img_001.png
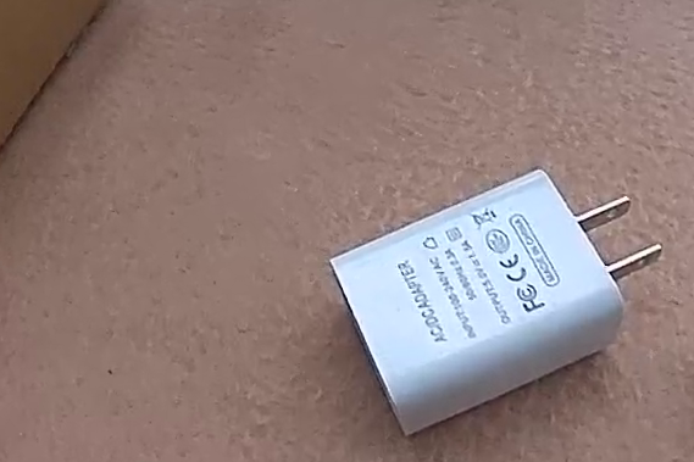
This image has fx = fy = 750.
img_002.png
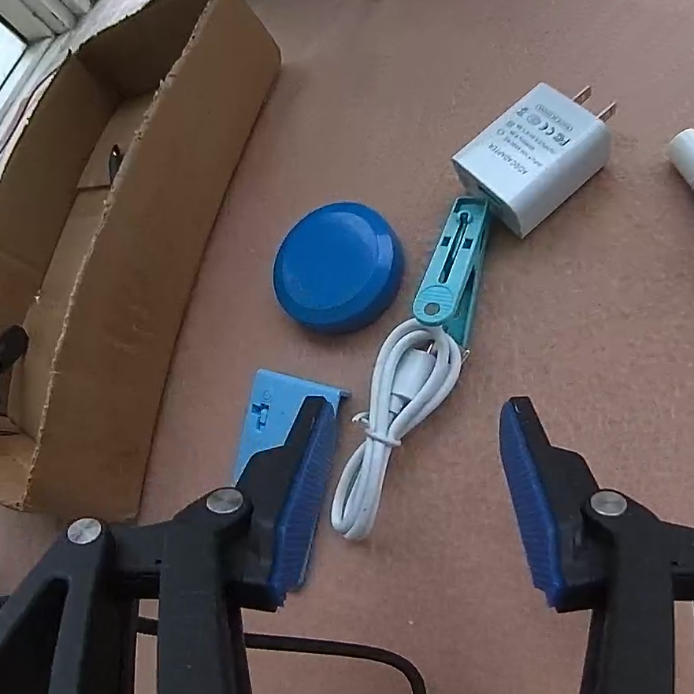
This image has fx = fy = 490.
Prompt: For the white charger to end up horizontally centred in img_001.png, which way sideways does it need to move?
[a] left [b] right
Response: a

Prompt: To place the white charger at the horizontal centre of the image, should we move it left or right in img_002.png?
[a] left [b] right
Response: a

